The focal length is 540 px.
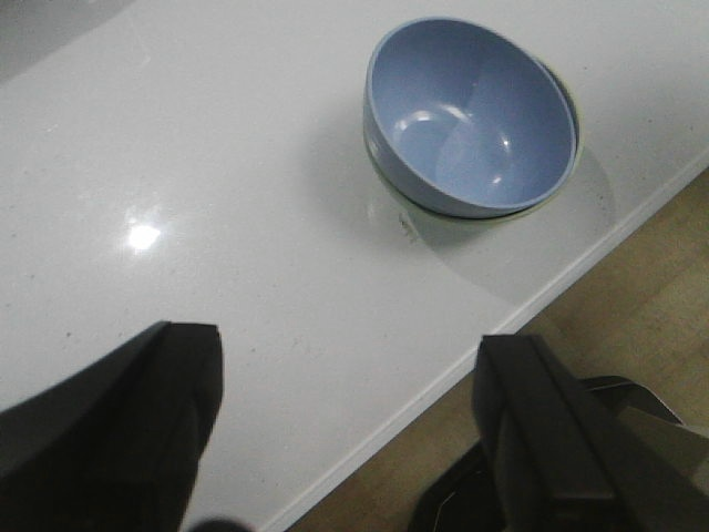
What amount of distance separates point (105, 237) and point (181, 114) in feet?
0.353

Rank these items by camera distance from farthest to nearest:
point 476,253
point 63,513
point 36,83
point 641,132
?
point 36,83 → point 641,132 → point 476,253 → point 63,513

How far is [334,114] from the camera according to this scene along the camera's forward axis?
16.08 inches

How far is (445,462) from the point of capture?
3.397 ft

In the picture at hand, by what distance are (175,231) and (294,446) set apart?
166 mm

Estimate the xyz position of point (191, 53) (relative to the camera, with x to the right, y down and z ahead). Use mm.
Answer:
(-130, -149, 434)

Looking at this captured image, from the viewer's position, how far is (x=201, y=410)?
0.316 feet

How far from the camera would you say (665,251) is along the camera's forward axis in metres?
1.145

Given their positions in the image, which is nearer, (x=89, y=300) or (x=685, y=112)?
(x=89, y=300)

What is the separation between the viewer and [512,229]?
371 millimetres

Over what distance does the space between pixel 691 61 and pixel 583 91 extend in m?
0.085

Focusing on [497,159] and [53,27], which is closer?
[497,159]

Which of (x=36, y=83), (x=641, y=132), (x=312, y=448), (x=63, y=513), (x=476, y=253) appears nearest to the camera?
(x=63, y=513)

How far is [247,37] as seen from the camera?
0.437m

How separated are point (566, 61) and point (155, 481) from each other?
1.388 feet

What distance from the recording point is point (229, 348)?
0.351m

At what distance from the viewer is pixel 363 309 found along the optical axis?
35.6cm

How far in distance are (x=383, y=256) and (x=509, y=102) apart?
0.134m

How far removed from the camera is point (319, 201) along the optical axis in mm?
384

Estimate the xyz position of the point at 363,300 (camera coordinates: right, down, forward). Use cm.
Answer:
(0.6, 3.9, 35.8)

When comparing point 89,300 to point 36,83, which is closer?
point 89,300

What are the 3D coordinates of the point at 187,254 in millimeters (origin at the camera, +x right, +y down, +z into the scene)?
(-115, 9, 375)

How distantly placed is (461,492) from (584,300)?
0.452m
